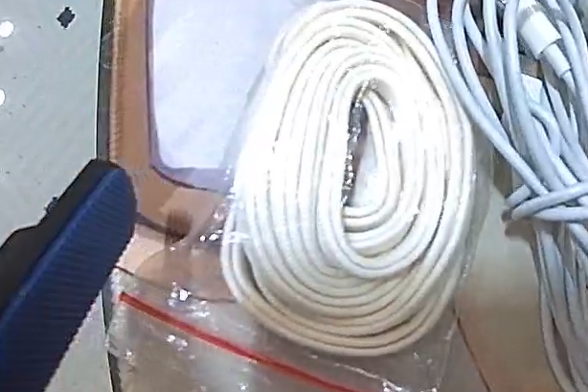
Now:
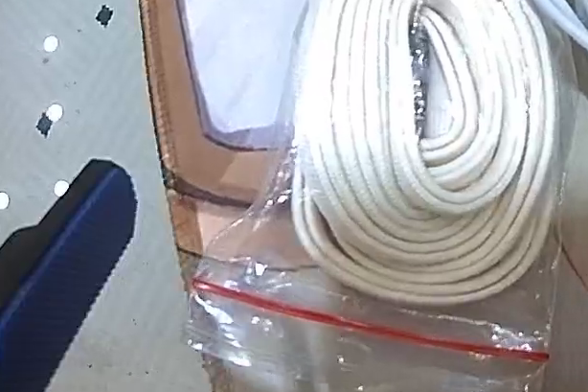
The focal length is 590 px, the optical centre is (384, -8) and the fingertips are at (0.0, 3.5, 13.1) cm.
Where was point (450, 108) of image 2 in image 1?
[375, 184]
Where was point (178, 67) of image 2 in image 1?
[137, 99]
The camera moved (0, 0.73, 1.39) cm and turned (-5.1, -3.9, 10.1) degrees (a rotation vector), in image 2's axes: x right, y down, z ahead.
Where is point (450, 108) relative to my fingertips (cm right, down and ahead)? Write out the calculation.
Match in image 1: (375, 184)
Lens distortion: too large to triangulate
Estimated depth ~ 12.3 cm
Right of the camera = (x - centre x) * depth / focal length = (450 - 384) * 12.3 / 590 = 1.4 cm
Down from the camera = (y - centre y) * depth / focal length = (108 - (-8)) * 12.3 / 590 = 2.4 cm
From the fingertips = (right, down, depth) - fingertips = (1.4, 2.4, 12.3) - (0.0, 3.5, 13.1) = (1.4, -1.1, -0.8) cm
Between the fingers? maybe
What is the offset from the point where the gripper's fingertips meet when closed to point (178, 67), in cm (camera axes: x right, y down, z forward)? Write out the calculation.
Match in image 1: (137, 99)
Lens distortion: too large to triangulate
Estimated depth ~ 14.5 cm
Right of the camera ~ -5.3 cm
Down from the camera ~ 1.9 cm
From the fingertips = (right, down, depth) - fingertips = (-5.3, 1.9, 14.5) - (0.0, 3.5, 13.1) = (-5.3, -1.6, 1.4) cm
Between the fingers? no
